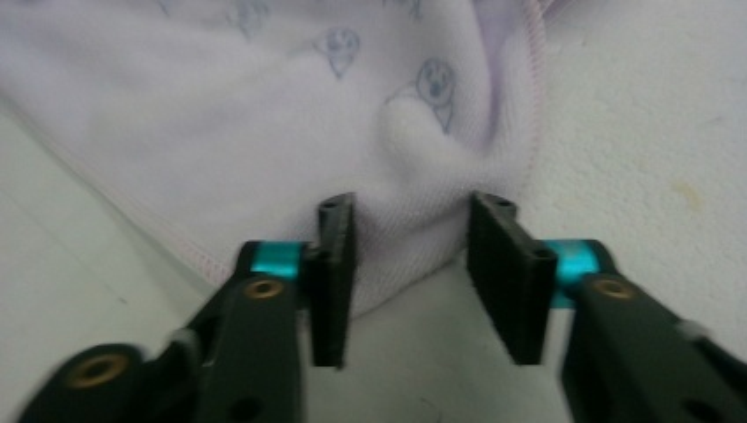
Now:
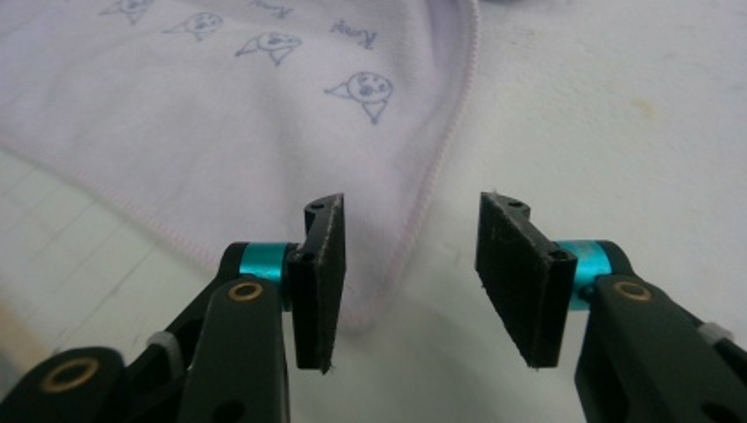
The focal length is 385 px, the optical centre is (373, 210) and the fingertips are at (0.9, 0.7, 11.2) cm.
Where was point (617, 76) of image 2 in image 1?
[650, 148]
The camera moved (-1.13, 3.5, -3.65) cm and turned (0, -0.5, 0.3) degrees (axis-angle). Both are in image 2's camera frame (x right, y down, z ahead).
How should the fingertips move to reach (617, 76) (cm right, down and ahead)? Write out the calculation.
Same point in image 1: (650, 148)
Lens distortion: small
Corrected for the turn = (650, 148) rotated by (0, 0.5, -0.3) degrees = (655, 146)
Disparity in y = 146 - 76 = 70 px
Pixels from centre = 146 - 210 = -64 px
Depth = (focal length * move down - pixels from centre * move ahead) / disparity = (385 * 3.5 - (-64) * (-3.65)) / 70 = (1347.5 - 233.6) / 70 = 1113.9 / 70 = 15.9 cm
Right of the camera: about 10.2 cm
Down from the camera: about -5.7 cm
From the fingertips = (right, down, depth) - fingertips = (10.2, -5.7, 15.9) - (0.9, 0.7, 11.2) = (9.3, -6.4, 4.7) cm
Between the fingers? no
